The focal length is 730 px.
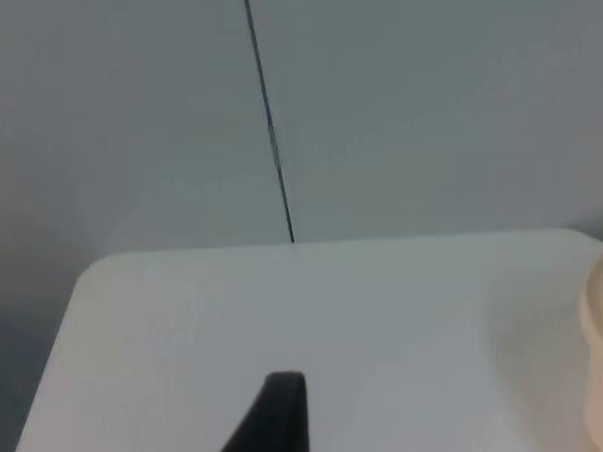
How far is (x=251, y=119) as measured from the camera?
2.100ft

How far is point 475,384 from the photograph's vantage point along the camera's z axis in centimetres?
59.4

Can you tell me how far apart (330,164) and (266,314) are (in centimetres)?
15.0

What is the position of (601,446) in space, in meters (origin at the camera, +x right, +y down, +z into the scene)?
(0.215, 0.158, 0.528)

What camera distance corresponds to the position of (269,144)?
65.8 cm

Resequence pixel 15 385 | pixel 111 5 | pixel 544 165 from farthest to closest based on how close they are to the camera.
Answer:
pixel 15 385 → pixel 544 165 → pixel 111 5

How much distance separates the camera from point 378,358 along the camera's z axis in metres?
0.625

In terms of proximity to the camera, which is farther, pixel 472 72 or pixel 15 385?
pixel 15 385

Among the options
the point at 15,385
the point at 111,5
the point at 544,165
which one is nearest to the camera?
the point at 111,5

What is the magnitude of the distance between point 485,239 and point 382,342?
6.29 inches

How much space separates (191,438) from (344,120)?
291mm

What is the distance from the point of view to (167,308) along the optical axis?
0.700 metres

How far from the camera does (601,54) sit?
0.584 m

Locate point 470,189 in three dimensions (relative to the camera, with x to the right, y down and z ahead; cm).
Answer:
(15.8, -3.4, 68.6)

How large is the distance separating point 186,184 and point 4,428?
51.6 cm

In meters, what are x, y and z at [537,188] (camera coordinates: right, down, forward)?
(0.220, -0.035, 0.682)

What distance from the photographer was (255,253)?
0.741 metres

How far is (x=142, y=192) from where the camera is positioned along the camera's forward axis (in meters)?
0.704

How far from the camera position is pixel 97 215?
726mm

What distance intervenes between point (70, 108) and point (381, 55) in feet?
0.883

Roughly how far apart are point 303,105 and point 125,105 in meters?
0.152

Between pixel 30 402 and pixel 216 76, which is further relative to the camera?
pixel 30 402

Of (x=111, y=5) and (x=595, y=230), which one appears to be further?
(x=595, y=230)
